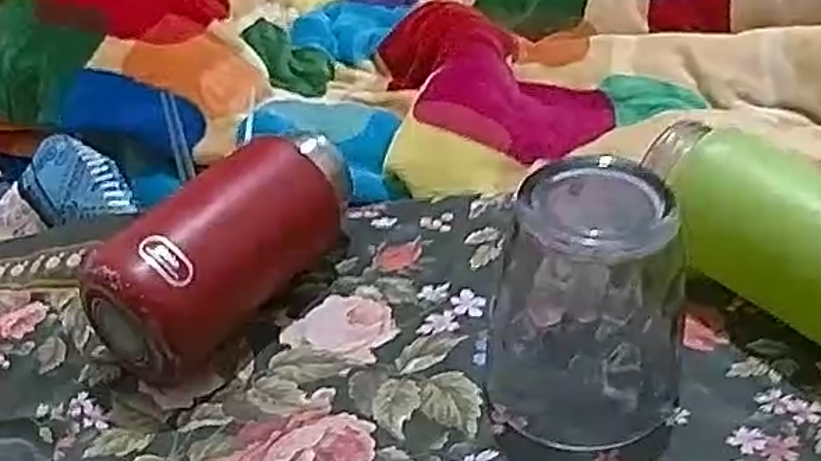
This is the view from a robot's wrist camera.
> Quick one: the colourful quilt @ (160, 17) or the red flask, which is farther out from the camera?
Looking at the red flask and the colourful quilt @ (160, 17), the one further back is the colourful quilt.
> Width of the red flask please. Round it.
The red flask measures 6 cm across.
